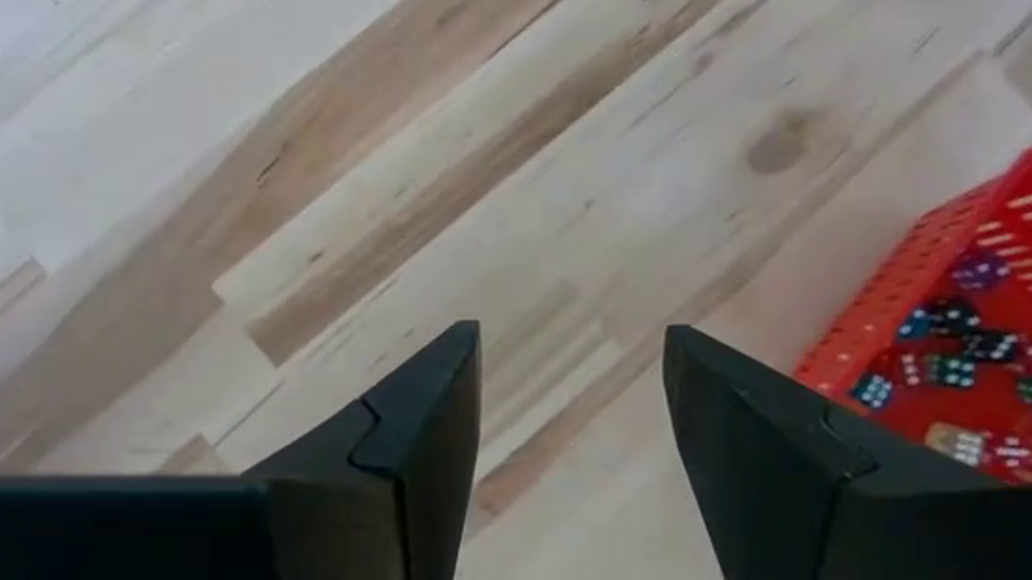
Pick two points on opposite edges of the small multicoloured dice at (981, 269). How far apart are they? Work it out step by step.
True span: about 1.8 cm
Opposite edges: (963, 288), (996, 255)
Span in the image = sqrt((996 - 963)^2 + (288 - 255)^2) = 47 px
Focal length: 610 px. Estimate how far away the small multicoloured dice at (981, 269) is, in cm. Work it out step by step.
Depth = focal length * true span / span in the image = 610 * 1.8 / 47 = 23.4 cm
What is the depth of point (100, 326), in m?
0.247
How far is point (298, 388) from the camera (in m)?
0.249
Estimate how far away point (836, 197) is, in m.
0.261
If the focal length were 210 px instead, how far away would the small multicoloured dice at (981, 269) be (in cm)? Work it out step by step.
Depth = focal length * true span / span in the image = 210 * 1.8 / 47 = 8.0 cm
